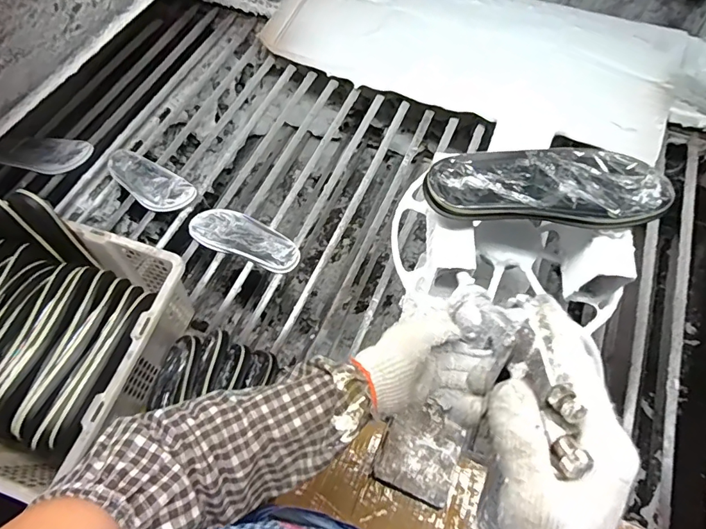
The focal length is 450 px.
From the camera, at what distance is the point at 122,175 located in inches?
39.18

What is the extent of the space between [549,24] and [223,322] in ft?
4.14

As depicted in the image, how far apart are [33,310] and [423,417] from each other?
23.00 inches

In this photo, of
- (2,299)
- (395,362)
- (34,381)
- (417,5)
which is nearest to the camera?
(395,362)

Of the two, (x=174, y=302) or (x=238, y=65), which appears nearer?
(x=174, y=302)

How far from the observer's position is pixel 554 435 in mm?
244

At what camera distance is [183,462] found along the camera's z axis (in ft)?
1.29

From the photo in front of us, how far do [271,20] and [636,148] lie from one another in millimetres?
953

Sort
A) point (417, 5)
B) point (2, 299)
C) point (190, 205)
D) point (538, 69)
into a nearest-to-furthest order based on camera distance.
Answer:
point (2, 299)
point (190, 205)
point (538, 69)
point (417, 5)

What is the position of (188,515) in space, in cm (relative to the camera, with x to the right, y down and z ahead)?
(-13.2, 20.1, 36.1)

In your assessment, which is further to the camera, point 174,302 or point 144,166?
point 144,166

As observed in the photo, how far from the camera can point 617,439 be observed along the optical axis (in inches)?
9.51

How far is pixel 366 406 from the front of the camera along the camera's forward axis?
0.45 m

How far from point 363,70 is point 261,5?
0.37 meters

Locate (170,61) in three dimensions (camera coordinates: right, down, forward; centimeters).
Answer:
(-51.2, -57.1, 123.0)

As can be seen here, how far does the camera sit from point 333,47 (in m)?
1.17

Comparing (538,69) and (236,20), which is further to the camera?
(236,20)

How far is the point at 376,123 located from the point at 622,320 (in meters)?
0.89

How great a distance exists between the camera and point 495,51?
108.9 cm

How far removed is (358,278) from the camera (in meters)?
1.28

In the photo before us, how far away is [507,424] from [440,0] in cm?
124.6

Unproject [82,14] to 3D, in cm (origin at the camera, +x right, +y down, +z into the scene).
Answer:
(-54.7, -50.6, 87.7)

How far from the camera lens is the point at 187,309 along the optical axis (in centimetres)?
79.1
